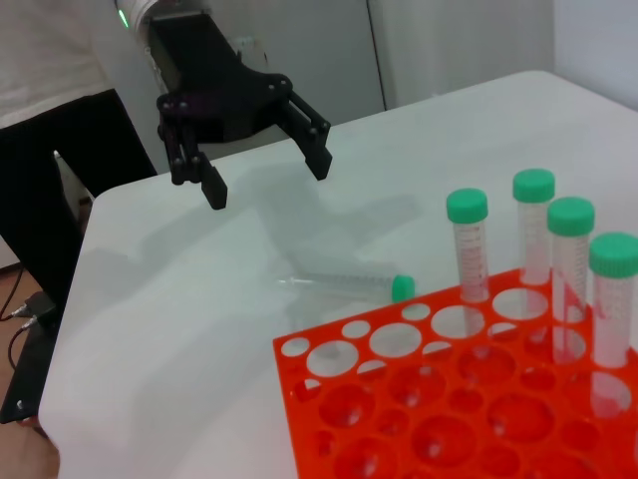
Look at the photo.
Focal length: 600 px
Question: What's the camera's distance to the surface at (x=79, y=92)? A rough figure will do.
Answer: 48 in

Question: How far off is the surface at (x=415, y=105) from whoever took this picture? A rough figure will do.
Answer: 32 in

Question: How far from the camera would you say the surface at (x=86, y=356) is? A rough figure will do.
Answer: 19 in

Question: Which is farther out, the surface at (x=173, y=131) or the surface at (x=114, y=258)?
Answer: the surface at (x=114, y=258)

